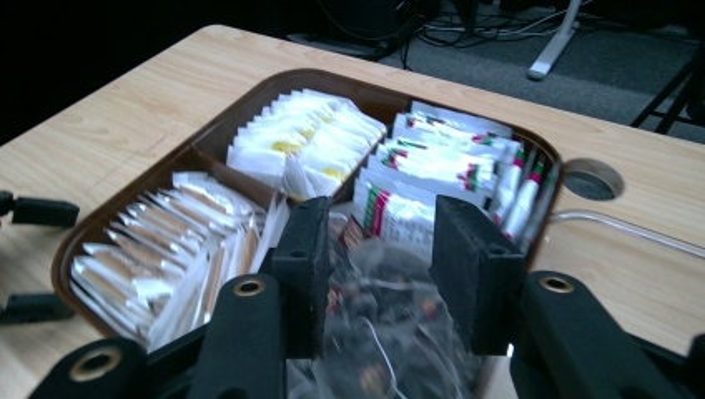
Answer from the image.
[request] Distance of the spot at [346, 353] from the lens? (Unit: cm) No need to be exact.
[reply] 17
[request] If you measured from the camera, would the spot at [551, 162] or the spot at [315, 44] be closer?
[reply] spot at [551, 162]
[request] Tell me the distance from the viewpoint to the spot at [120, 213]. (Unit: cm) No need to be exact.
[reply] 25
[request] Which one is deeper in the image, the spot at [639, 120] or the spot at [687, 343]?
[reply] spot at [639, 120]
[request] the depth at the spot at [551, 92]? (Unit: cm) No need to be exact.
[reply] 145
